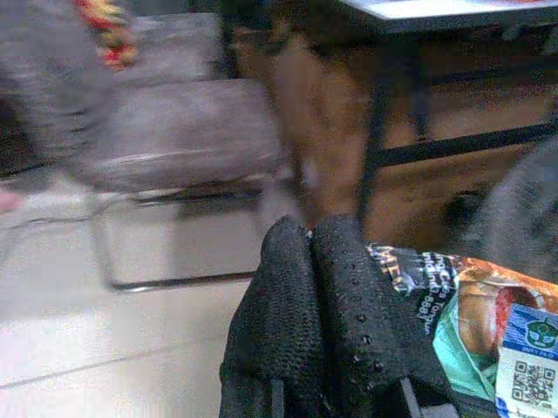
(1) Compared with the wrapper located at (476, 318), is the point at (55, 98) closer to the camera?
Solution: No
